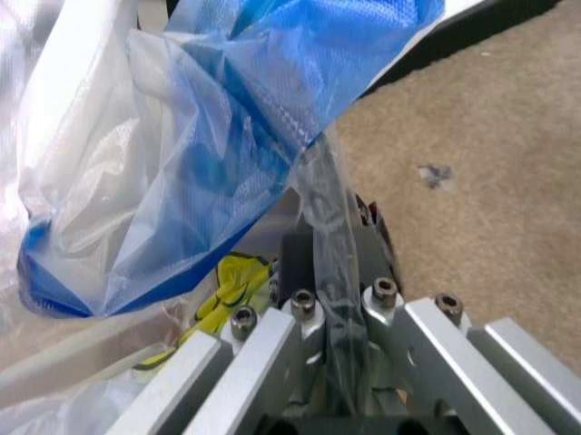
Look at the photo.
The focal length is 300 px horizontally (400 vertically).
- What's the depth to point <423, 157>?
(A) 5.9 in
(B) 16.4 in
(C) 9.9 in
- (B)
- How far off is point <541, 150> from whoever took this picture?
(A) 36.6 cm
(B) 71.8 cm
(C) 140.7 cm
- (A)
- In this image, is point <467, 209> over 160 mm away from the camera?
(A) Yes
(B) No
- (A)
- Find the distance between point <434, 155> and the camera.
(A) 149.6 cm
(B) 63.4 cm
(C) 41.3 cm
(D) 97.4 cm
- (C)
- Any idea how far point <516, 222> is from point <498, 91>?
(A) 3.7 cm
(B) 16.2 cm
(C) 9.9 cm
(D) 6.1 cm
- (B)
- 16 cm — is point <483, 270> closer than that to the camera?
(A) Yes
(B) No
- (B)
